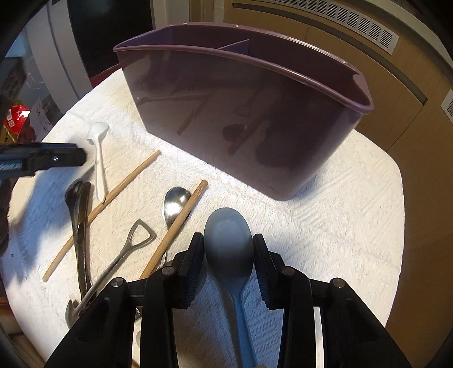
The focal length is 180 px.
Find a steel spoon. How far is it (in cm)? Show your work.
Location: (175, 201)
Edge pixels: (163, 217), (183, 187)
Size in the image = √((183 - 163)² + (217 - 187)²) = 36 px
Physical size ≈ 2.9 cm
Distance from the camera = focal length × physical size / size in the image = 180 × 2.9 / 36 = 14.5 cm
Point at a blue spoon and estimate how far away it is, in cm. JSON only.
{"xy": [229, 241], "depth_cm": 10.9}
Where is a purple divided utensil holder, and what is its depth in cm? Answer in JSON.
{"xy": [249, 113], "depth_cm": 8.6}
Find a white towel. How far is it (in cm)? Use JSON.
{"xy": [354, 226], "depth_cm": 13.6}
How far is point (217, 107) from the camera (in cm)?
9.4
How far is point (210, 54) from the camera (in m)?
0.06
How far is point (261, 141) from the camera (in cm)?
10.0
